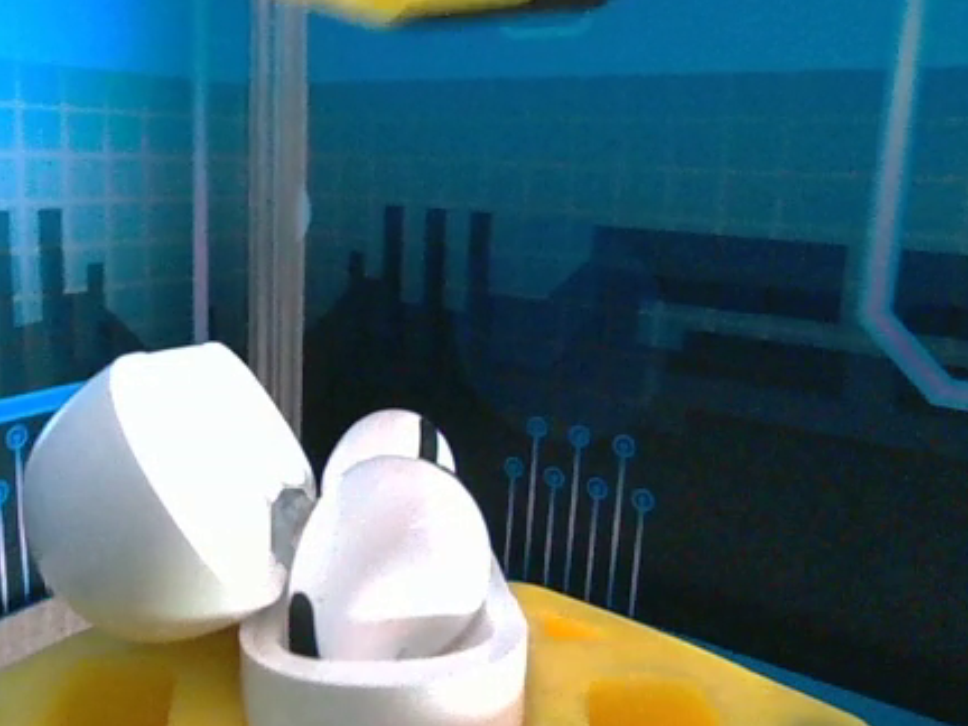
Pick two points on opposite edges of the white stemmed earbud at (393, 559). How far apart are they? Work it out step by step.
Real span ≈ 1.5 cm
Endpoints: (294, 559), (491, 559)
Apparent span = 491 − 294 = 197 px
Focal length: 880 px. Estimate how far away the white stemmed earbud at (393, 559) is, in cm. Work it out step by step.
Distance from the camera = focal length × real span / apparent span = 880 × 1.5 / 197 = 6.7 cm
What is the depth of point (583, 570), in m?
0.69
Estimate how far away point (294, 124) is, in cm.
79.8
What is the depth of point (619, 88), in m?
0.63
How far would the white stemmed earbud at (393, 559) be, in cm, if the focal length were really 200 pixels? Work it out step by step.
Distance from the camera = focal length × real span / apparent span = 200 × 1.5 / 197 = 1.5 cm
